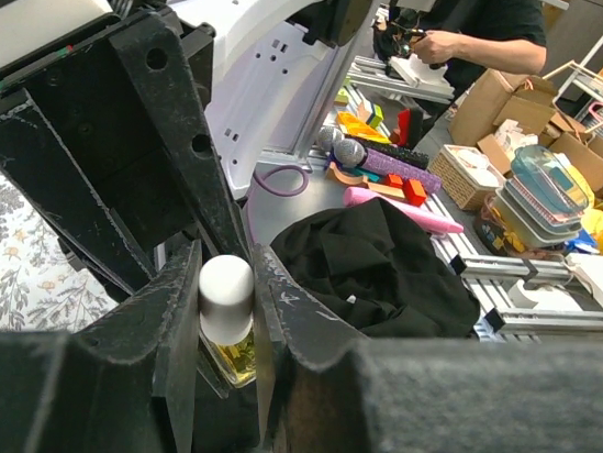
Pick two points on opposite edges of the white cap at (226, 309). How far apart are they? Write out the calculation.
True size ~ 2.6 cm
Endpoints: (226, 255), (226, 344)
Apparent size = 344 - 255 = 89 px
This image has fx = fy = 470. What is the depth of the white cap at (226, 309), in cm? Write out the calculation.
Depth = focal length * true size / apparent size = 470 * 2.6 / 89 = 13.7 cm
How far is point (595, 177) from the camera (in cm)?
289.6
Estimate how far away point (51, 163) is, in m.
0.150
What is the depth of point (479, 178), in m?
2.587
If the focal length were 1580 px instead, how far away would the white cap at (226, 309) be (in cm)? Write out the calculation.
Depth = focal length * true size / apparent size = 1580 * 2.6 / 89 = 46.2 cm
